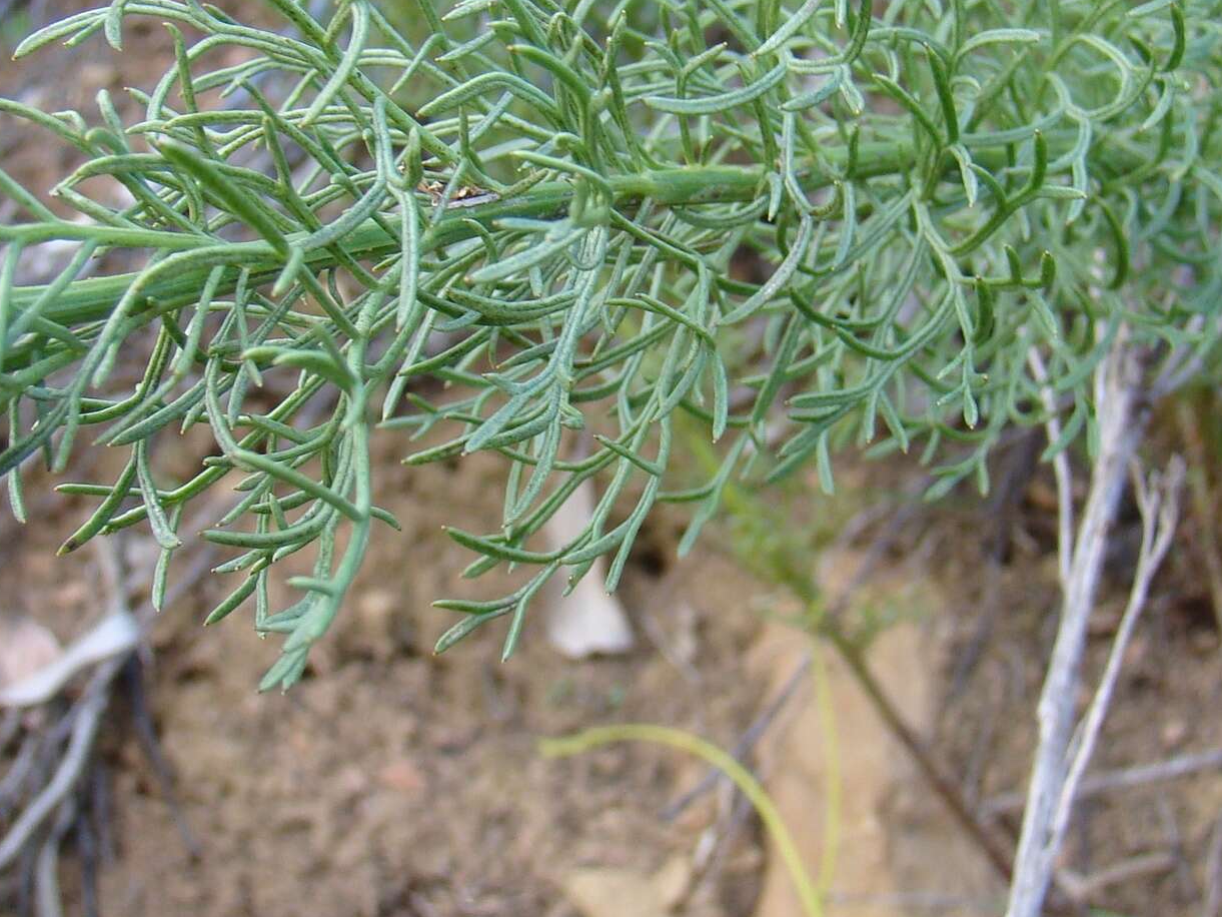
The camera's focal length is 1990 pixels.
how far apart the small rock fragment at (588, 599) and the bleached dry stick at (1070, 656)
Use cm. 16.4
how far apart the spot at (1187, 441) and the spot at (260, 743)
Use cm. 25.1
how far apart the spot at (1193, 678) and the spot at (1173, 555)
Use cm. 3.0
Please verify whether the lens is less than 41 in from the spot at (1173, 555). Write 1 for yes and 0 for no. 1
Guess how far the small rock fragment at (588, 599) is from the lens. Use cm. 54.7
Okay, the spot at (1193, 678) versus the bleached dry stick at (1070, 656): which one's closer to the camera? bleached dry stick at (1070, 656)
